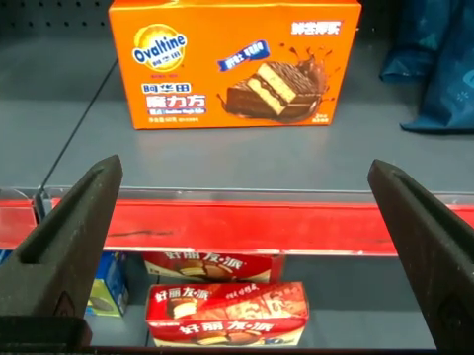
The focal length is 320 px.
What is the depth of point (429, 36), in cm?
31.2
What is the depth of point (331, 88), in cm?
25.8
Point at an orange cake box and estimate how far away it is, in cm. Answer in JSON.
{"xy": [233, 63], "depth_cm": 24.4}
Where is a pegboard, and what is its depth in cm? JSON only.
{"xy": [16, 18], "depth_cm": 43.9}
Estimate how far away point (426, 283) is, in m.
0.089
